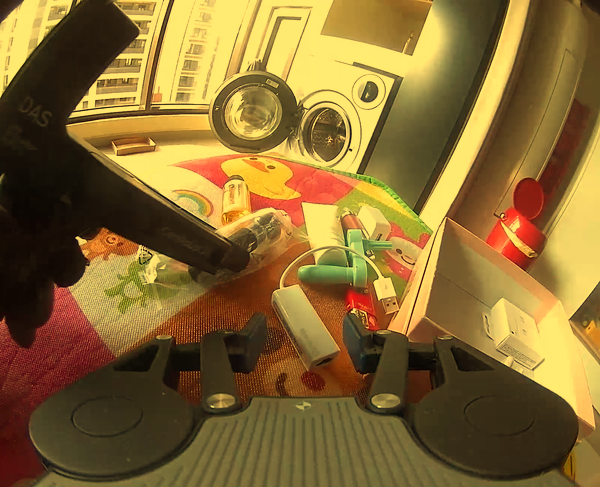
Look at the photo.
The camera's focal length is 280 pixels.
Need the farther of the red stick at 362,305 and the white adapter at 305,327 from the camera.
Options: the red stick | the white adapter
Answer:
the red stick
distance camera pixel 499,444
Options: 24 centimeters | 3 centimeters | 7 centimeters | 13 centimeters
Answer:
3 centimeters
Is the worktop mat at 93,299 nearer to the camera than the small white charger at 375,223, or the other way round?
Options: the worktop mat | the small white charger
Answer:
the worktop mat
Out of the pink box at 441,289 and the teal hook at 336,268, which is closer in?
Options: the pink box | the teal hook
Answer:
the teal hook
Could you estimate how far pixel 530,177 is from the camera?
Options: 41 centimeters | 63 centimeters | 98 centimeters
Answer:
98 centimeters
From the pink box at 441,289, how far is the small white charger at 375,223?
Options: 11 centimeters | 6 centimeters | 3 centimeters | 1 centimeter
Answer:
11 centimeters
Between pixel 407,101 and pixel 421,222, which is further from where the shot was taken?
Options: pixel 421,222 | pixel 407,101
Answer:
pixel 407,101
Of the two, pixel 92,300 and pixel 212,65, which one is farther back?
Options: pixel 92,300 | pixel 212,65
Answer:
pixel 212,65
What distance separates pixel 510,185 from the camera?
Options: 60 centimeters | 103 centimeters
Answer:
103 centimeters
